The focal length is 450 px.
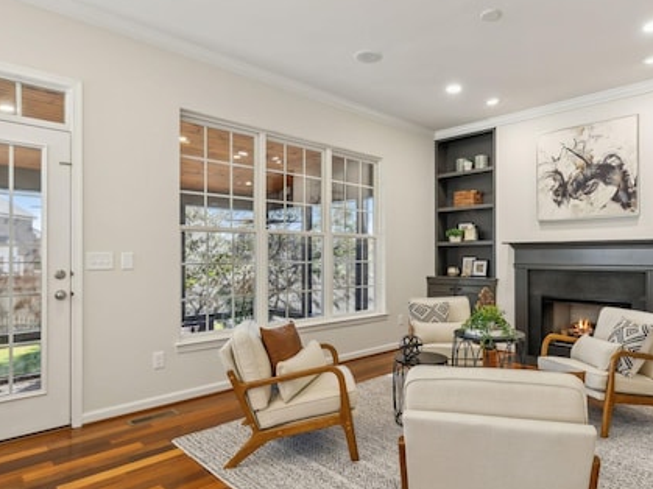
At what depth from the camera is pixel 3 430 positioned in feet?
10.2

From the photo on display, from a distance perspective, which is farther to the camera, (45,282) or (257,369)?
(45,282)

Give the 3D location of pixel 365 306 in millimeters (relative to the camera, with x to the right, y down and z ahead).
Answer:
(515, 792, 5661)

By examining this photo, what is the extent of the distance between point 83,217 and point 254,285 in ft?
5.39

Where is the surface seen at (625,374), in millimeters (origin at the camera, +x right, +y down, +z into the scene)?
(2111, 916, 2964)

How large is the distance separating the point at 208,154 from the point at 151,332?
5.50ft

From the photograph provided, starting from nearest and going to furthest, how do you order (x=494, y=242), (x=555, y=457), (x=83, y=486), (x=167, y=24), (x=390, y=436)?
(x=555, y=457)
(x=83, y=486)
(x=390, y=436)
(x=167, y=24)
(x=494, y=242)

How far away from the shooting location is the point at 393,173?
19.3ft

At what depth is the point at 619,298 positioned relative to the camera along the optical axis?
14.9 feet

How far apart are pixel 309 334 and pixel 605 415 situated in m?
2.89

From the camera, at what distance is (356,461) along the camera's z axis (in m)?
2.61

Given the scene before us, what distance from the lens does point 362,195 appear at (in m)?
5.67

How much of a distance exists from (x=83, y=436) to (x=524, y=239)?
16.0 feet

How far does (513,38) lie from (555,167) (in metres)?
2.01

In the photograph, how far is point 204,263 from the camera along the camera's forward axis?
13.8 ft

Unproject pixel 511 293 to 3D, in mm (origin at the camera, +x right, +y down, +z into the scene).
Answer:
(2341, 619, 5428)

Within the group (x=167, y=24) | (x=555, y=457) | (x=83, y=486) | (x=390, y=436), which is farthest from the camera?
(x=167, y=24)

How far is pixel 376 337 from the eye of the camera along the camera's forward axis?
558 centimetres

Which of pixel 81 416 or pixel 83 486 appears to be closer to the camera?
pixel 83 486

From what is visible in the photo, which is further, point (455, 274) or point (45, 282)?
point (455, 274)

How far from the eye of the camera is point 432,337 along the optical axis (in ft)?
14.1

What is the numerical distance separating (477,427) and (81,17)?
12.3 ft

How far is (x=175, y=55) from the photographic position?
393cm
